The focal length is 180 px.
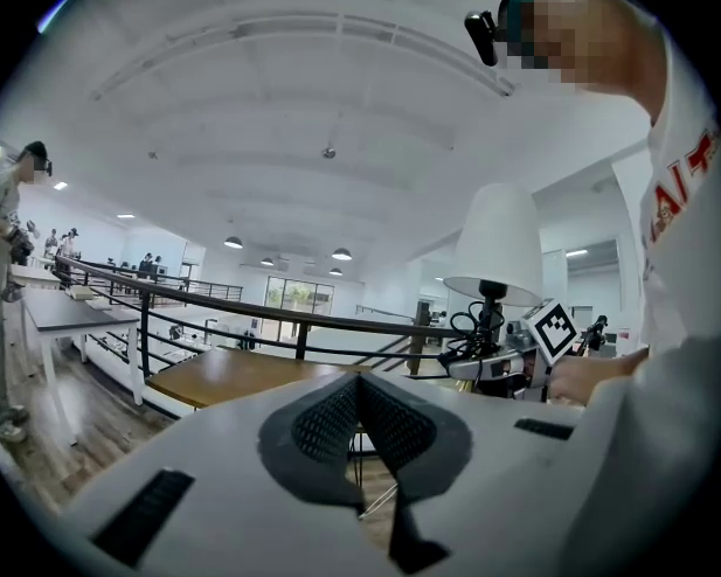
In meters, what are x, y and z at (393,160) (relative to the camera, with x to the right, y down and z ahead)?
(0.568, -2.192, 2.606)

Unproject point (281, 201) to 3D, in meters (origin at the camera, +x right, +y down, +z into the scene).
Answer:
(-2.129, -2.348, 4.208)

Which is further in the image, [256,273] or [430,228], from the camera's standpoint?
[256,273]

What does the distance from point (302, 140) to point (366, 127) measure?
1.098m

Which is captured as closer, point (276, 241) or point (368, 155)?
point (368, 155)

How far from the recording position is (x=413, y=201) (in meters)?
3.183

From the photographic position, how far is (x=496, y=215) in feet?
0.665

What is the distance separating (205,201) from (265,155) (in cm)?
290.0

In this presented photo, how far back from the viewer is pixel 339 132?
2.141 metres

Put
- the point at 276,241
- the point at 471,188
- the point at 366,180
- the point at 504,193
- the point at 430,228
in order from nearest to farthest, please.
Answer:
1. the point at 504,193
2. the point at 471,188
3. the point at 430,228
4. the point at 366,180
5. the point at 276,241

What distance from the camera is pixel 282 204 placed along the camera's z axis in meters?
4.338

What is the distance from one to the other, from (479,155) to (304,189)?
354.9cm

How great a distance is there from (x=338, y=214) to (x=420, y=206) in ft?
8.300

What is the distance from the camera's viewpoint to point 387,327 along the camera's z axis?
117.8cm

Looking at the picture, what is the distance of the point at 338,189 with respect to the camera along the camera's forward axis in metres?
3.631

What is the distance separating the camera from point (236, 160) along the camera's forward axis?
263.8cm

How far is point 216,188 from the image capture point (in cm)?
340.8

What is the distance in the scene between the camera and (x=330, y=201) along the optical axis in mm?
4137

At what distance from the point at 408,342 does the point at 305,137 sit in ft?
12.372

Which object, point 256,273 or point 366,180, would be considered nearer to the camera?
point 366,180

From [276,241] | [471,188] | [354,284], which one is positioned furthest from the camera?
[354,284]

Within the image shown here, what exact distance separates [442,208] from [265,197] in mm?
4311

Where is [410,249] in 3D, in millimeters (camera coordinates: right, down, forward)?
(937, -730, 3181)
